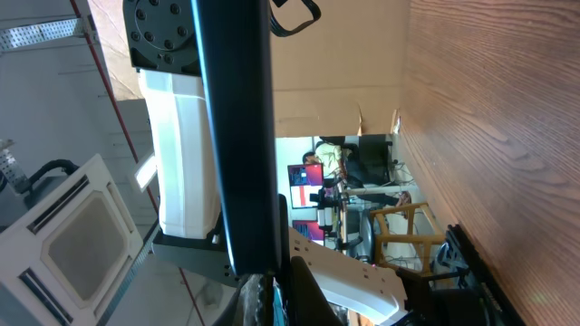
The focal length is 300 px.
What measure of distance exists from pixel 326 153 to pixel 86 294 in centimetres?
249.2

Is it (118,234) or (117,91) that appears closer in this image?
(117,91)

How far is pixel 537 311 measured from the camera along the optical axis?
0.342m

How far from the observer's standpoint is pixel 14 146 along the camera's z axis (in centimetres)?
223.2

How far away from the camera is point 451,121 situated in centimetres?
52.1

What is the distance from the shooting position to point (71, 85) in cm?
283.8

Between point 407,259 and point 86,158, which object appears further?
point 86,158

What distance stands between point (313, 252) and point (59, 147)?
3.085 meters

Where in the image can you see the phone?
[237, 127]

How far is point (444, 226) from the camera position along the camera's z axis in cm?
56.8

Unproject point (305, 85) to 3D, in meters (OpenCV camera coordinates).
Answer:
(0.050, -0.206, 0.798)

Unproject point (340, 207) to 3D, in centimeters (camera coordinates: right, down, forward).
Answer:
(48.1, 42.1, 267.5)

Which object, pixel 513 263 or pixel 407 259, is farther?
pixel 407 259

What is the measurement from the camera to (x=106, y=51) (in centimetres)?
77.0

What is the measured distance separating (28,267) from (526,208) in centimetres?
196.1

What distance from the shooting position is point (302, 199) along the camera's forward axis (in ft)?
9.496

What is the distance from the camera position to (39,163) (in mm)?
2421

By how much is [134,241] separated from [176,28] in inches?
100.09
